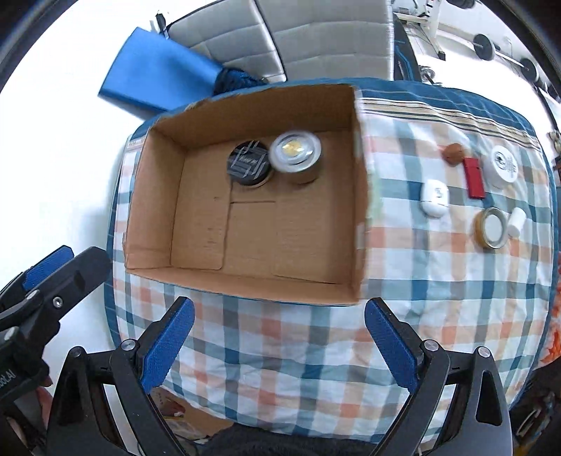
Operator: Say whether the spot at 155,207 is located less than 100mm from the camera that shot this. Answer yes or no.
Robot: No.
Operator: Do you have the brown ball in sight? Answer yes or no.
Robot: Yes.
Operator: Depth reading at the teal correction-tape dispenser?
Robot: No teal correction-tape dispenser in view.
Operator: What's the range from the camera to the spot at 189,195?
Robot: 346mm.
